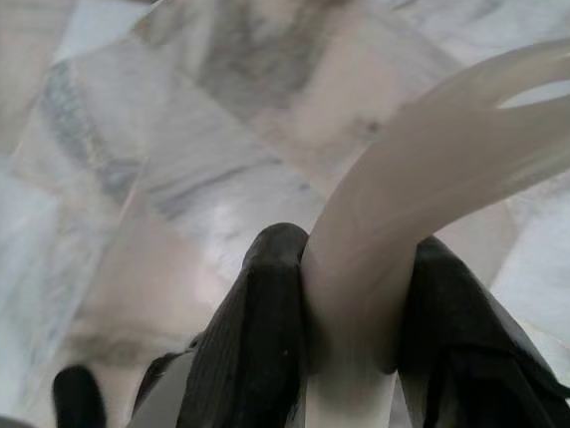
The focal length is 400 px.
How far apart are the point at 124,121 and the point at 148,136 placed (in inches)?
2.06

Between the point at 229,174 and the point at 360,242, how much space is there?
24.35 inches

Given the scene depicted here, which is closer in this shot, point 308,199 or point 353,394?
point 353,394

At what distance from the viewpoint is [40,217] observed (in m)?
0.670

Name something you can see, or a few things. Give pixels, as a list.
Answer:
- white handle [427, 172]

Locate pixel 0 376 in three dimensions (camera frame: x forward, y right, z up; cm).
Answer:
(65.0, -46.7, -26.6)

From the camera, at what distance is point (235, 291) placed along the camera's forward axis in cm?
6.7

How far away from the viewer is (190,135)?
0.677 meters

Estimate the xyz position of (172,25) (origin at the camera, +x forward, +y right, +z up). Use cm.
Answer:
(70.4, -19.7, 33.1)

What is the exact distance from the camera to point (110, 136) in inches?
26.81

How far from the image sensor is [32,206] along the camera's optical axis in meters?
0.672

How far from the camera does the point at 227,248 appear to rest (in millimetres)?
656

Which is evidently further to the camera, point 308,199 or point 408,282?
point 308,199

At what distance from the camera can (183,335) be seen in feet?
2.108

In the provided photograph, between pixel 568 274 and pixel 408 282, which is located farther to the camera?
pixel 568 274

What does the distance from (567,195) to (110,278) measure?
0.762m

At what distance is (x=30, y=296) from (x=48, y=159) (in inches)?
9.17

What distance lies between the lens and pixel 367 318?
6.8 centimetres
